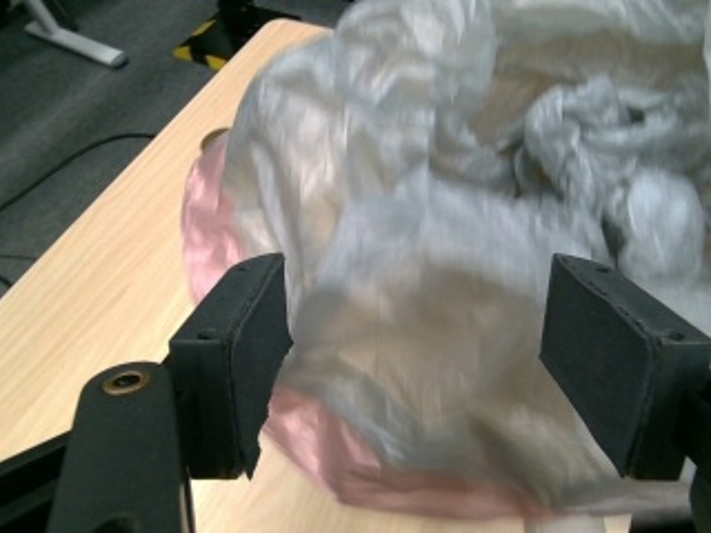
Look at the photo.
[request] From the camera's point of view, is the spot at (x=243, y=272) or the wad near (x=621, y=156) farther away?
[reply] Between the wad near (x=621, y=156) and the spot at (x=243, y=272), the more distant from the lens is the wad near (x=621, y=156).
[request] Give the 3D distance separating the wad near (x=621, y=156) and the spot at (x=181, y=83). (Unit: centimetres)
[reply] The wad near (x=621, y=156) and the spot at (x=181, y=83) are 174.9 cm apart.
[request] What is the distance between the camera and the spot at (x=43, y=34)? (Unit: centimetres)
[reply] The estimated depth of the spot at (x=43, y=34) from the camera is 186.8 cm.
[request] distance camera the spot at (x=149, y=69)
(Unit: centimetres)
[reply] The spot at (x=149, y=69) sits 173.6 cm from the camera.
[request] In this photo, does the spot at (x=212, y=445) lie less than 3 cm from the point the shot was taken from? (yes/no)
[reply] No.
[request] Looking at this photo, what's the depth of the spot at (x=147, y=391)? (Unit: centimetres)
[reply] In camera coordinates, the spot at (x=147, y=391) has a depth of 6.5 cm.
